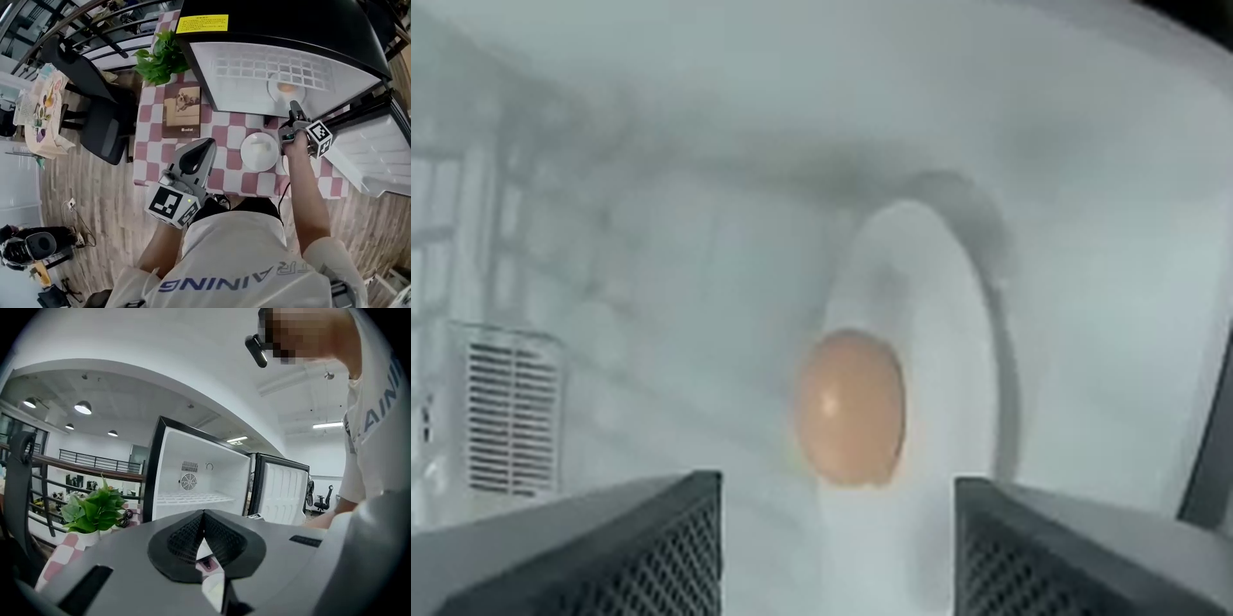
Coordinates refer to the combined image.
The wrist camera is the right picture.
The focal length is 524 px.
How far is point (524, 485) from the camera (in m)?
0.26
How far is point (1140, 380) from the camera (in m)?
0.10
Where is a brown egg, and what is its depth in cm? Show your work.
Location: (847, 405)
Edge pixels: (849, 332), (849, 488)
Apparent size = 488 - 332 = 156 px
Real size ~ 5.9 cm
Depth = focal length * real size / apparent size = 524 * 5.9 / 156 = 19.8 cm
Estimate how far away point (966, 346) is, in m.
0.15
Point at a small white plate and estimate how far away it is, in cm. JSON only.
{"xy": [938, 269], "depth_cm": 17.1}
